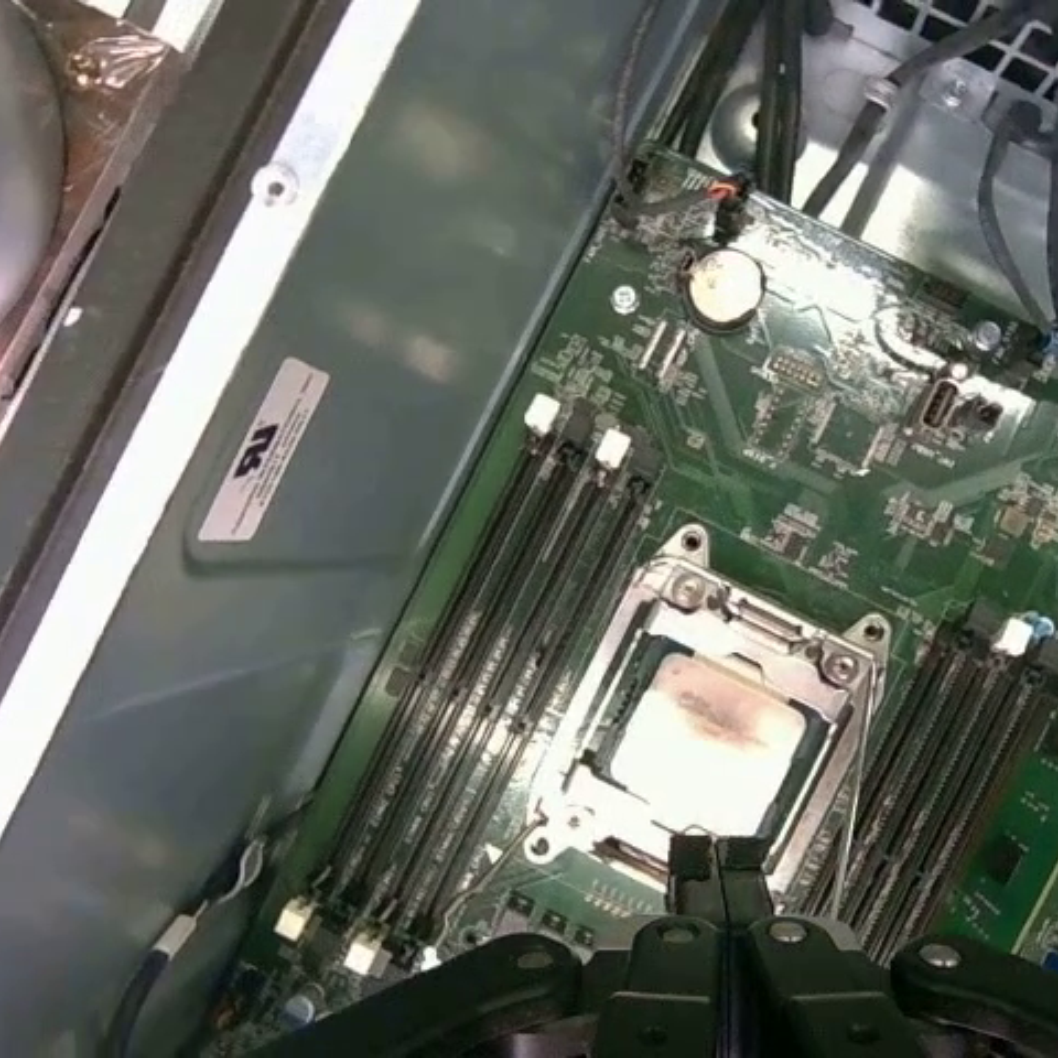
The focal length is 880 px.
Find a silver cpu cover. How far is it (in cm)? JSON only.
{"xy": [719, 710], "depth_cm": 23.2}
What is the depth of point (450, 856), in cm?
23.7
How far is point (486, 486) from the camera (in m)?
0.243
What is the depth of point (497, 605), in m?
0.239
